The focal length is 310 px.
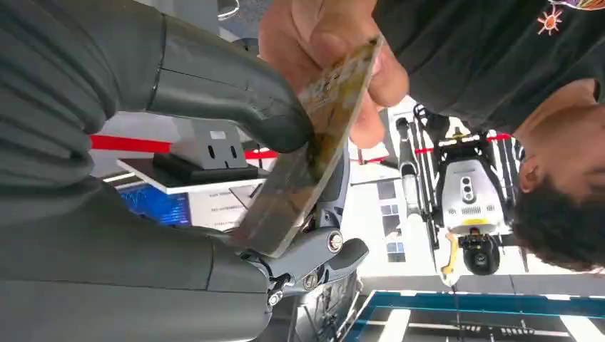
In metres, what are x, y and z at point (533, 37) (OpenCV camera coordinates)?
(0.379, -0.223, 0.502)

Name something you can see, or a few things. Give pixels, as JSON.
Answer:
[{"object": "card", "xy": [307, 152]}]

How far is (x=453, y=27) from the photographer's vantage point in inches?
20.18

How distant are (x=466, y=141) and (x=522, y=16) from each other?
1181mm

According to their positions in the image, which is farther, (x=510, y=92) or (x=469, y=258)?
(x=469, y=258)

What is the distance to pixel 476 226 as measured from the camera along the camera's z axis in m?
1.438

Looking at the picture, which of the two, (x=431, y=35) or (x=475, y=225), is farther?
(x=475, y=225)

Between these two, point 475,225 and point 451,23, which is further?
point 475,225

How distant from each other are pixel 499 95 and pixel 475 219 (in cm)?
105.9

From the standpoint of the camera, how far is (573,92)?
1.699ft

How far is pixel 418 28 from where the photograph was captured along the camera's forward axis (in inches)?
20.72

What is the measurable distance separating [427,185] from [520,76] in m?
1.154

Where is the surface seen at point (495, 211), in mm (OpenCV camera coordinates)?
(882, 175, 1403)

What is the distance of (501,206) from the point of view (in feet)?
4.605

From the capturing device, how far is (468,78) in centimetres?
54.3

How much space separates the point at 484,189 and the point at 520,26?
1.096 m

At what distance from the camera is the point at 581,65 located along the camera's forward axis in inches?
20.17

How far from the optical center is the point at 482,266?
1539 mm
